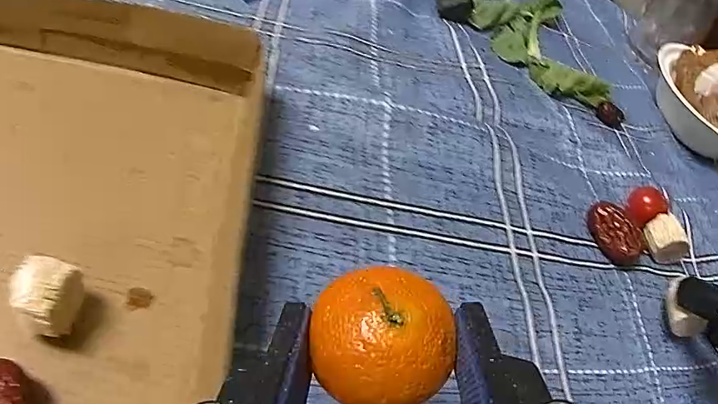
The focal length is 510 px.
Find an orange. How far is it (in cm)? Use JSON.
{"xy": [383, 337], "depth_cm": 10.4}
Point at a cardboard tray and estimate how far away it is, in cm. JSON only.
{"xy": [112, 23], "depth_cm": 23.8}
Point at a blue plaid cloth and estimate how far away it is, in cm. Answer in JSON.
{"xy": [402, 90], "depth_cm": 33.6}
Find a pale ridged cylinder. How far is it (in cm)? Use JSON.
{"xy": [46, 294], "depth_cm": 13.7}
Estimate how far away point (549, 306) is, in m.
0.253
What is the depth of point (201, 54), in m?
0.256
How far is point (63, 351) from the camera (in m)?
0.149
